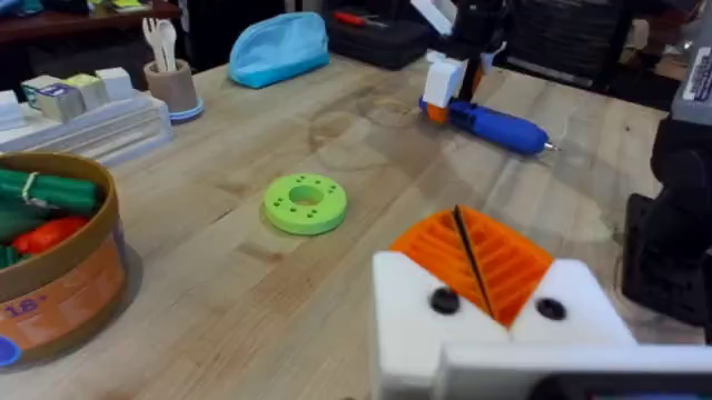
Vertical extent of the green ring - 0.8in.
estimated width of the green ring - 3.4in.
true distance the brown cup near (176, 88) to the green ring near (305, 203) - 10.3in.
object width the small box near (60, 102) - 1.6in.
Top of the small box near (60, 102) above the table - 3.2in.
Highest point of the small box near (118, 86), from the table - 3.2in.
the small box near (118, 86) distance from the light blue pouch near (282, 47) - 11.9in.
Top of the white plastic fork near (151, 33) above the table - 4.4in.
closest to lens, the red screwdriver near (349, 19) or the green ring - The green ring.
